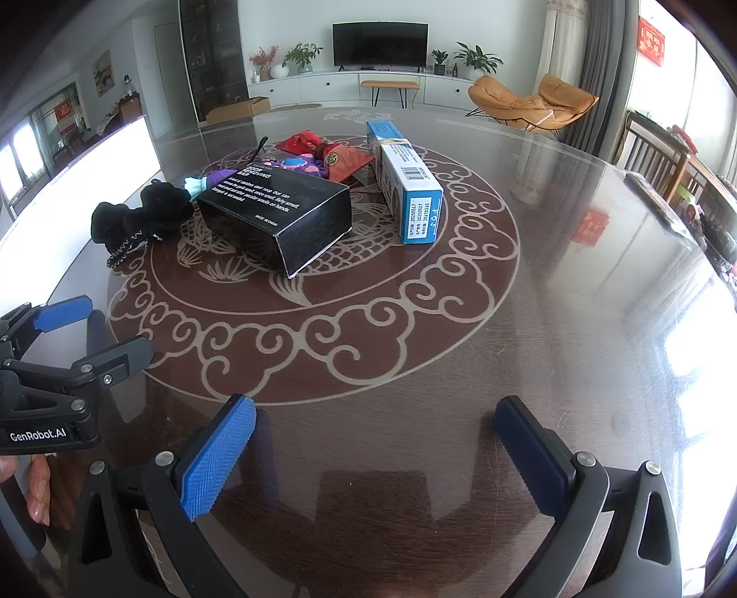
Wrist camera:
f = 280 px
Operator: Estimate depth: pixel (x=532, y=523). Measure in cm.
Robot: 8.0 cm.
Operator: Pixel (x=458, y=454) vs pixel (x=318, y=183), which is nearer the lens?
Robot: Pixel (x=458, y=454).
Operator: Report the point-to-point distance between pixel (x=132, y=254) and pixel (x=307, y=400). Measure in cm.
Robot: 22.0 cm.
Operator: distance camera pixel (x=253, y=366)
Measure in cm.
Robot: 12.6 cm.
